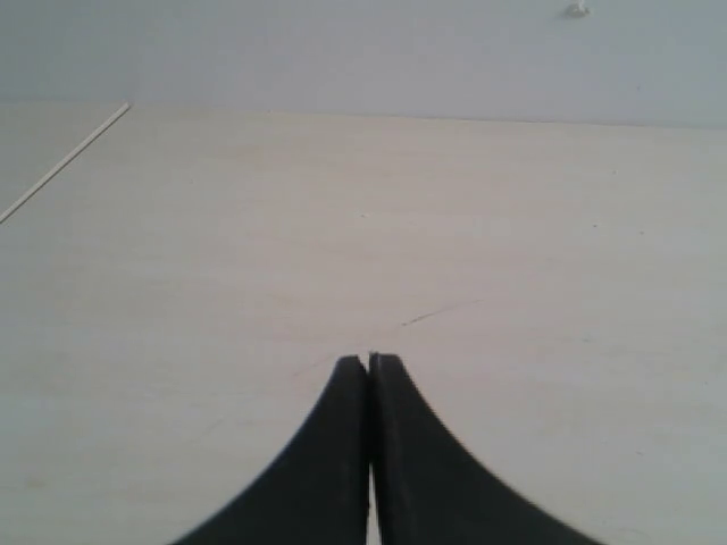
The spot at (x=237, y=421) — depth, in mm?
About 319 millimetres.
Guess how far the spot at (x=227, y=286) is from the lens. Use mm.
Roughly 416 millimetres from the viewpoint.
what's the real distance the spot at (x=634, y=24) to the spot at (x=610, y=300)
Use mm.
It's about 348 millimetres.
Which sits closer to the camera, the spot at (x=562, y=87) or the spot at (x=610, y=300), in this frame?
The spot at (x=610, y=300) is closer.
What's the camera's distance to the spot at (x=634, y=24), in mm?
Somewhere near 594 millimetres.
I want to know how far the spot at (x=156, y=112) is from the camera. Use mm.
Looks like 681 millimetres.
